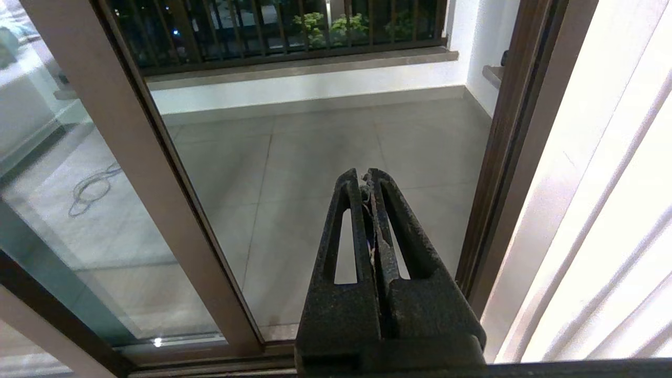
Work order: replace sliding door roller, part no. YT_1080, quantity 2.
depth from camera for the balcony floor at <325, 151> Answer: approx. 1845 millimeters
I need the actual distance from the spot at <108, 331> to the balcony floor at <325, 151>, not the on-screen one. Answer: approx. 1227 millimeters
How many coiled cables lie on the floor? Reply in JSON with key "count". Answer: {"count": 1}
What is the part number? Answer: The part number is YT_1080.
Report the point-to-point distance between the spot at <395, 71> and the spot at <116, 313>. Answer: approx. 1919 millimeters
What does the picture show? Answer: A black gripper points through an open sliding glass door toward a tiled balcony with a railing at night.
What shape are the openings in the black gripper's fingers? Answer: Long, narrow triangles
